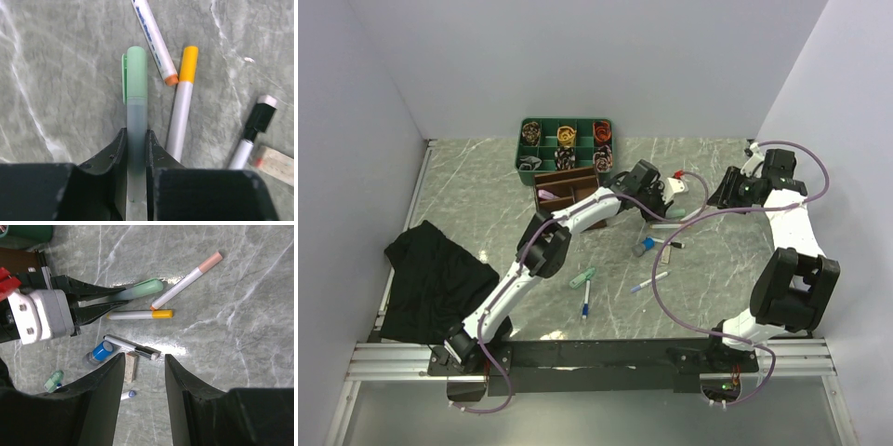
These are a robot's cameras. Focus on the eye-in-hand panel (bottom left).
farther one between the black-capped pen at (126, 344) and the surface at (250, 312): The black-capped pen at (126, 344).
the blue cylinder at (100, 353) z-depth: 33.2 centimeters.
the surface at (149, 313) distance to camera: 29.0 centimeters.
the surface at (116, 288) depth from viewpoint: 28.1 centimeters.
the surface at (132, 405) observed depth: 36.3 centimeters.
